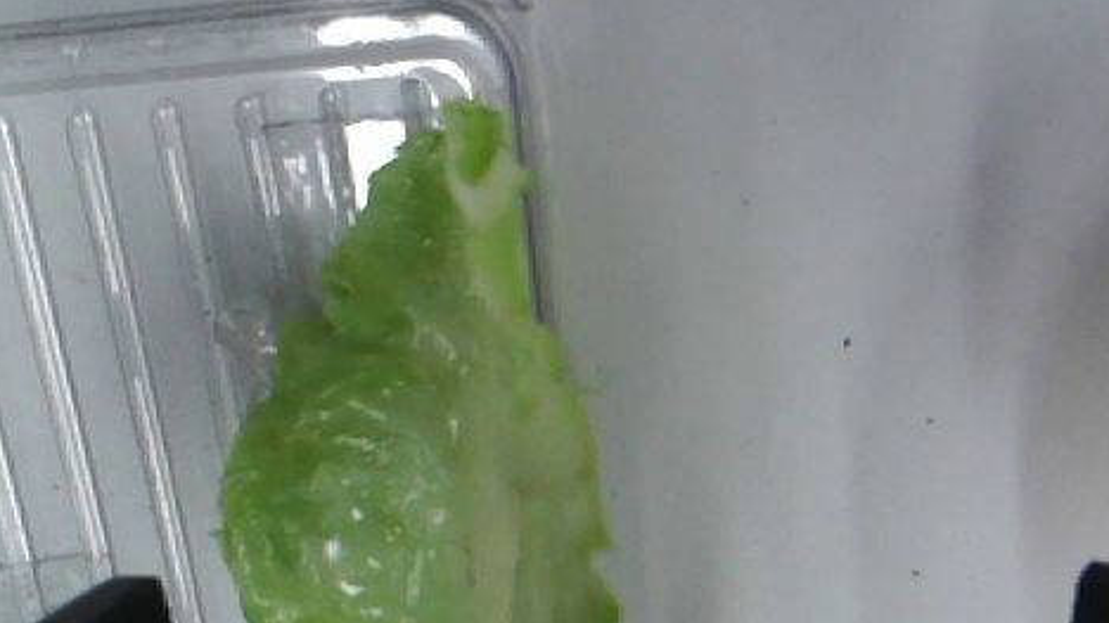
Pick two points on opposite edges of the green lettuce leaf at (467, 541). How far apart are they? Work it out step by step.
True size ~ 5.3 cm
Edge pixels: (234, 574), (603, 523)
Size in pixels = sqrt((603 - 234)**2 + (574 - 523)**2) = 373 px
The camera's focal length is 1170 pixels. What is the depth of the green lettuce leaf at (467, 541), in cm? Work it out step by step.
Depth = focal length * true size / size in pixels = 1170 * 5.3 / 373 = 16.6 cm
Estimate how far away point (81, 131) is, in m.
0.158
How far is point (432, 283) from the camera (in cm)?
15.5
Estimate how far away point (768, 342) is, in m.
0.172
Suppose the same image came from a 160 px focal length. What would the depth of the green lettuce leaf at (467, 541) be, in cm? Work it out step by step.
Depth = focal length * true size / size in pixels = 160 * 5.3 / 373 = 2.3 cm
